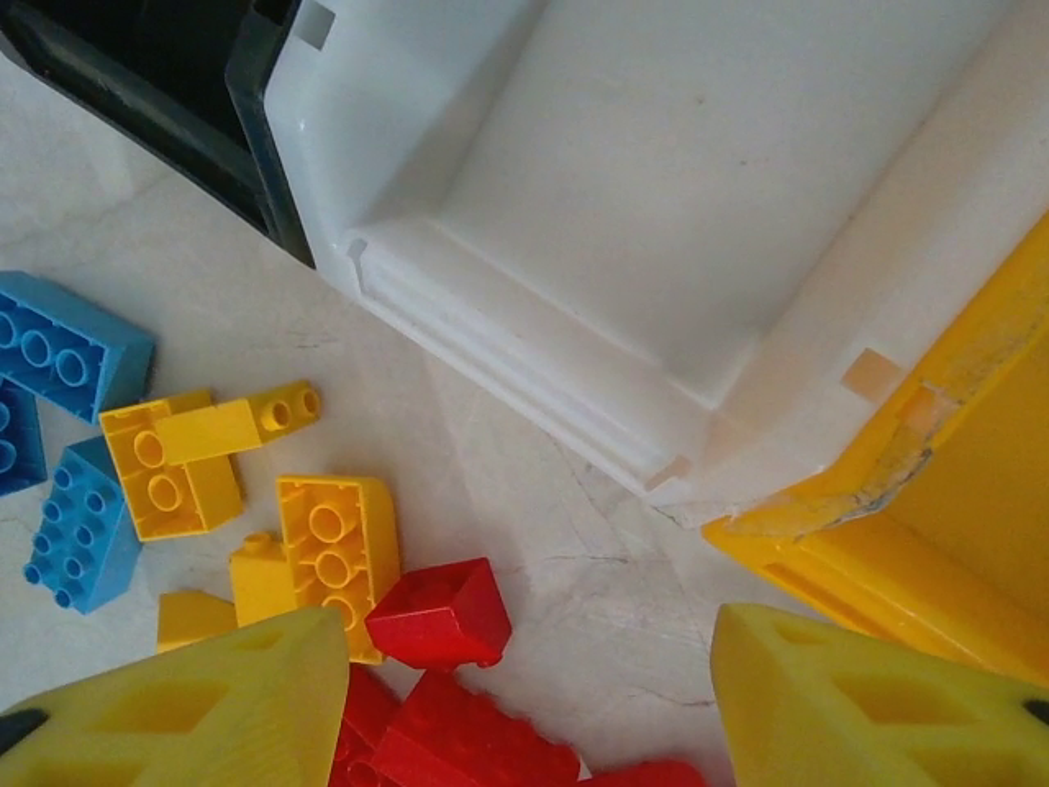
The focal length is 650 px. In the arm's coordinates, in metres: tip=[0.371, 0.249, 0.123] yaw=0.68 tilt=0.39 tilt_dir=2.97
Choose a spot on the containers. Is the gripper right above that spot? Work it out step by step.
Containers: pixel (656, 197)
Going straight down, the gripper lands at: (600, 486)
Error right in the image ≈ 0.011 m
Error up in the image ≈ 0.074 m
Image right, in the arm's axes = (cos(yaw), sin(yaw)) = (cos(0.68), sin(0.68)) = (0.778, 0.629)
Image up, in the arm's axes = (-sin(yaw), cos(yaw)) = (-0.629, 0.778)
Move = error right · image right + error up · image up = 0.011 · (0.778, 0.629) + 0.074 · (-0.629, 0.778) = (-0.038, 0.064) m
Target = tip + move = (0.371, 0.249) + (-0.038, 0.064) = (0.333, 0.313) m
Distance to move = √((-0.038)² + 0.064²) = 0.074 m
Lined up (within 0.02 m)? 0.074 ≥ 0.02, so no
